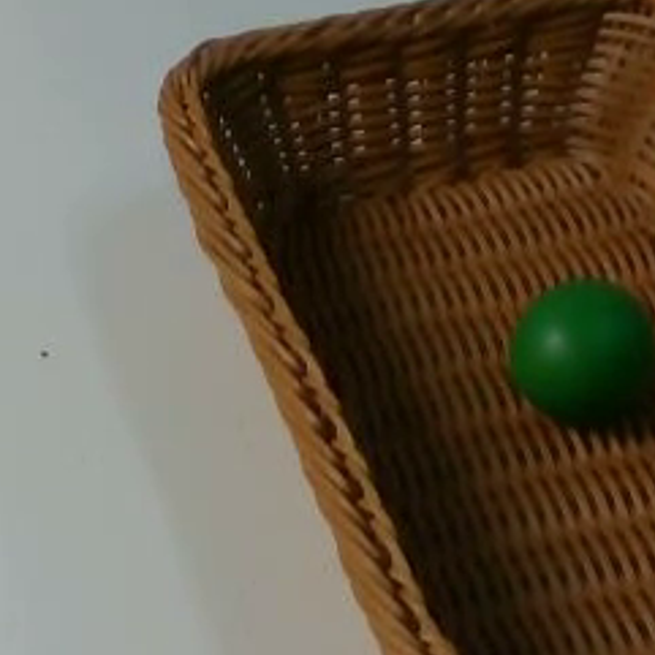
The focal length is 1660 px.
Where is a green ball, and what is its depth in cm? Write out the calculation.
Pixel: (582, 357)
Edge pixels: (582, 281), (582, 425)
Size in pixels = 425 - 281 = 144 px
Physical size ≈ 4.4 cm
Distance = focal length · physical size / size in pixels = 1660 · 4.4 / 144 = 50.7 cm
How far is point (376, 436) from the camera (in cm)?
52.8
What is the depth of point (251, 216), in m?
0.58
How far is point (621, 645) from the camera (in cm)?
47.4
